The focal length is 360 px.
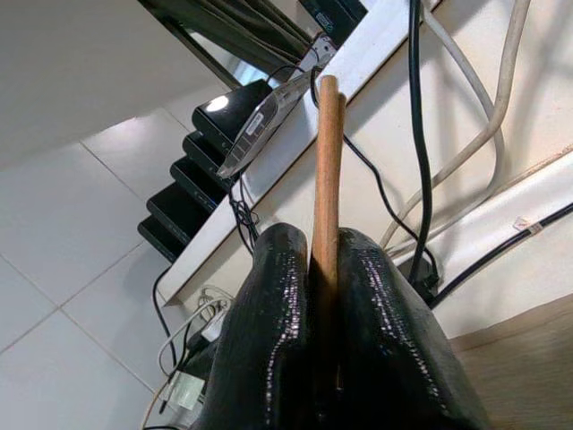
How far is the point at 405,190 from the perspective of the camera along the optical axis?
37.4 cm

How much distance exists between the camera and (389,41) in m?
0.289

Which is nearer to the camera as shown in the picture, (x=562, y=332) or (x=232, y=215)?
(x=562, y=332)

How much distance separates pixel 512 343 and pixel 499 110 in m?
0.159

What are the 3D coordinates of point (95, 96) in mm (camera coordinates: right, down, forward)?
(-475, -278, 875)

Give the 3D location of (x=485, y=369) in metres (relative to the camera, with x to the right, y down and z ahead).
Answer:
(0.138, 0.111, 0.247)

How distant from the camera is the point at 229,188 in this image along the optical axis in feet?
1.499

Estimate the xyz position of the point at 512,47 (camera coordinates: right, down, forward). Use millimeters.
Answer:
(138, -99, 219)

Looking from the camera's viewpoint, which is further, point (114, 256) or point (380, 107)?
point (114, 256)

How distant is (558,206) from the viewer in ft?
1.003

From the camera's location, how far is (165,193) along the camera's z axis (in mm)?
639

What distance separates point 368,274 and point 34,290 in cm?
72.6

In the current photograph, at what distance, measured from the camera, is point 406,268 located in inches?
15.12

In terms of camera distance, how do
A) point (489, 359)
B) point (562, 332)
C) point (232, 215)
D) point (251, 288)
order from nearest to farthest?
point (251, 288) → point (562, 332) → point (489, 359) → point (232, 215)

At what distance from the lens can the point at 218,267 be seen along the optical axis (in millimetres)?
622

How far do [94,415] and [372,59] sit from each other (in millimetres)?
668

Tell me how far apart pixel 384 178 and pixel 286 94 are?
0.138 metres

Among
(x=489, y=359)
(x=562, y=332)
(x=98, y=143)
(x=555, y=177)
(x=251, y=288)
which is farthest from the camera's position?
(x=98, y=143)

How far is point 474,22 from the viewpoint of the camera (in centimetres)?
28.1

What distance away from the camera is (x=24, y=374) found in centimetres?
55.7

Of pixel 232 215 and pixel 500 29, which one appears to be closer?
pixel 500 29

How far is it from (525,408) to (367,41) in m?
0.280

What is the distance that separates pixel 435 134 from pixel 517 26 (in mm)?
131
